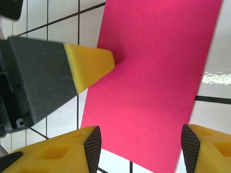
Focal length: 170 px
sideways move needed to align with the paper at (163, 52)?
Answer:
21 mm to the right
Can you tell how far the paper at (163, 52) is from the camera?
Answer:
153 mm
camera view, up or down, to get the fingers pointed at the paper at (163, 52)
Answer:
up
